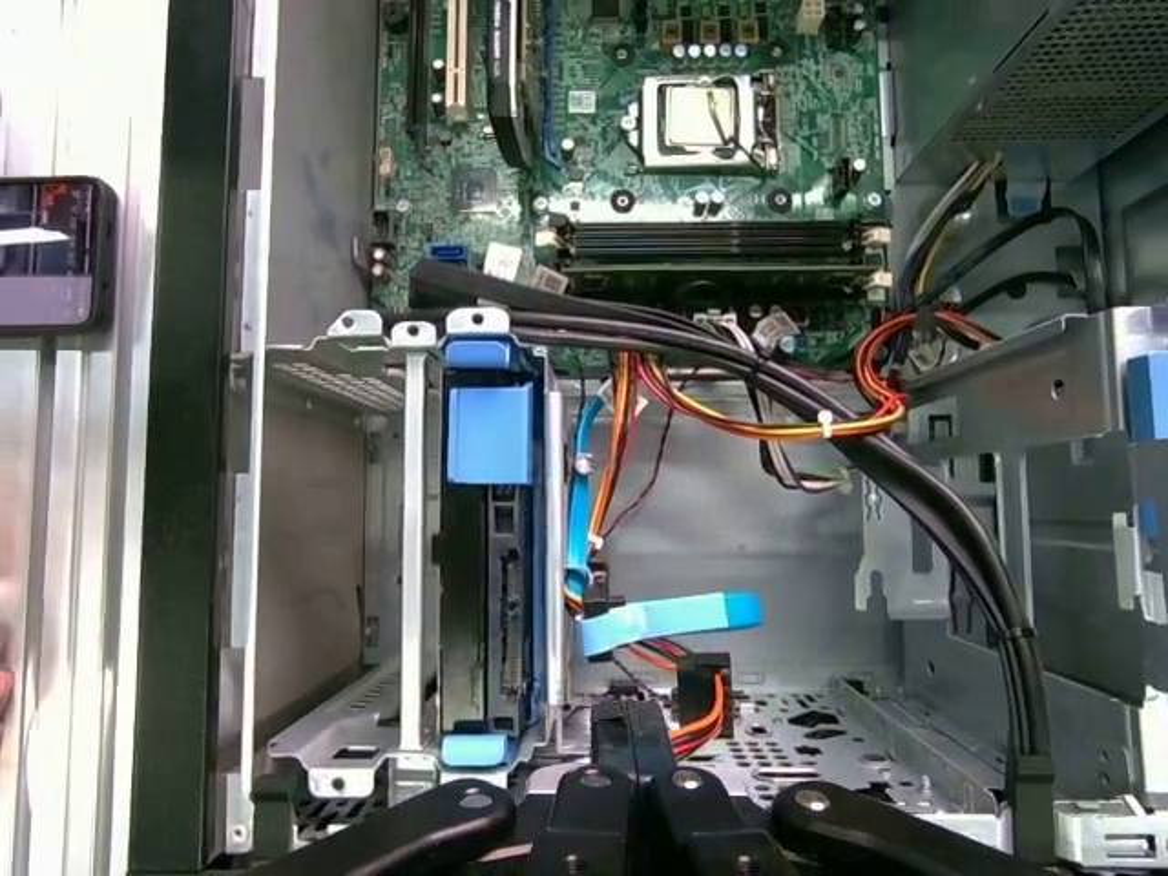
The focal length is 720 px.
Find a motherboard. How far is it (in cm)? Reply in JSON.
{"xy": [663, 154], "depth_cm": 34.0}
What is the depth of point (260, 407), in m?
0.188
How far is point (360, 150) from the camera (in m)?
0.335
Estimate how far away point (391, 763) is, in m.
0.188
